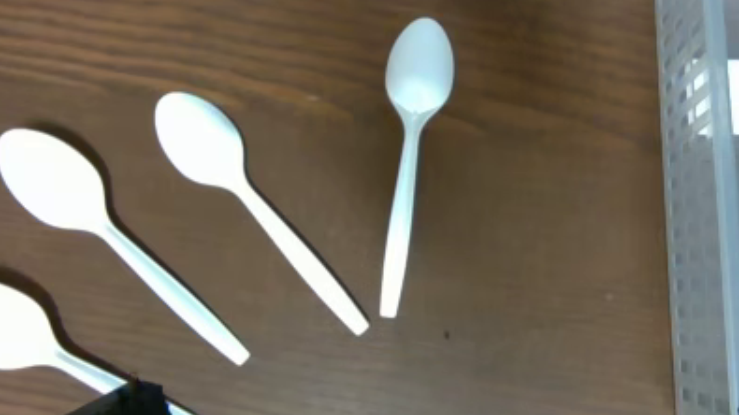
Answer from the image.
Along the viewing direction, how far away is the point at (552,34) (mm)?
The depth is 339 millimetres.
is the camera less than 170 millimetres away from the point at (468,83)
no
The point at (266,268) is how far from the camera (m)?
It's 0.327 metres away.
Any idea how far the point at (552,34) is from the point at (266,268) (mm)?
They're about 206 millimetres apart.
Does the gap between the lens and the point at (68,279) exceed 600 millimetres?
no
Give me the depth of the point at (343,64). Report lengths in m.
Depth: 0.345 metres.
